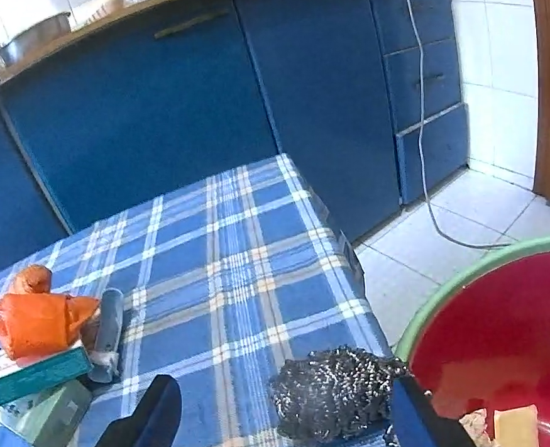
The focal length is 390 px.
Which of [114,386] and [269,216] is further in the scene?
[269,216]

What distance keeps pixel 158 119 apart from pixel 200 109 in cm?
8.8

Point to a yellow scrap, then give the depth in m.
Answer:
(519, 432), 0.321 m

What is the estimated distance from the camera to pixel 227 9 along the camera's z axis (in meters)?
0.674

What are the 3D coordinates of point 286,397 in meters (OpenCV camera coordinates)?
(0.005, 0.073, 0.151)

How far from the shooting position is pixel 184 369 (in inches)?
8.90

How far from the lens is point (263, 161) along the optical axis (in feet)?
1.484

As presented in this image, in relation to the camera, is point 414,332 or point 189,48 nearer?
point 414,332

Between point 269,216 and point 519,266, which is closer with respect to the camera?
point 519,266

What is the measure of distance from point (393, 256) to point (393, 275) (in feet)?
0.249

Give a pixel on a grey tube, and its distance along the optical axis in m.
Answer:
[110,325], 0.265 m

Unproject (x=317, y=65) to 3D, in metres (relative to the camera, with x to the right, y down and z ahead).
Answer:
(0.094, -0.367, 0.837)

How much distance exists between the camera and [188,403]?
203mm

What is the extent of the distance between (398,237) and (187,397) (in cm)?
101.9

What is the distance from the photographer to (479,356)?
0.313m

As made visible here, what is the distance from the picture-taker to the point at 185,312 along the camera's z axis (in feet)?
0.890

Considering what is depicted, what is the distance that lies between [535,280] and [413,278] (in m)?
0.747

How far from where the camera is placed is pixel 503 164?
1.210 meters

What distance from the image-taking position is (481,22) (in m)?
0.985

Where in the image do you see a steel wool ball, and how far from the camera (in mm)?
(334, 401), 145 mm

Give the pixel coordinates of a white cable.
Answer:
(423,178)
